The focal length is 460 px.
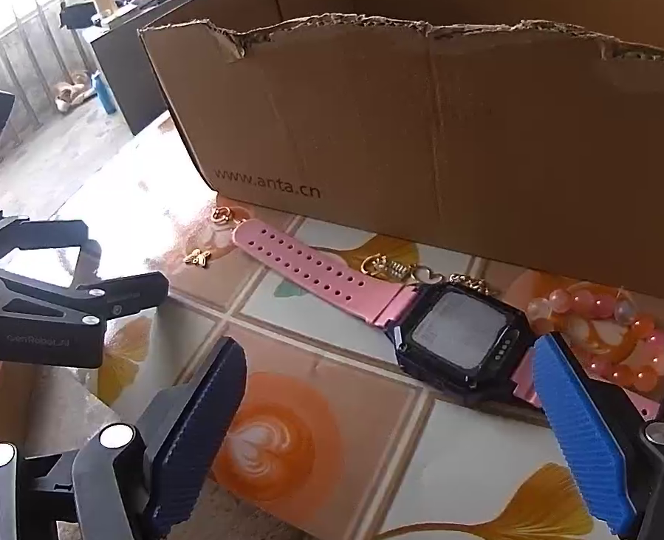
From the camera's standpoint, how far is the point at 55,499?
7.4 centimetres

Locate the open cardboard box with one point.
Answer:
[485,134]

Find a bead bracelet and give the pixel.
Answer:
(609,332)

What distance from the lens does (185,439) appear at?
0.293 ft

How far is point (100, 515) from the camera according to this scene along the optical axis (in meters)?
0.066

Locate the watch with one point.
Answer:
[459,330]

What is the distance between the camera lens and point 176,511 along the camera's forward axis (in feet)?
0.256
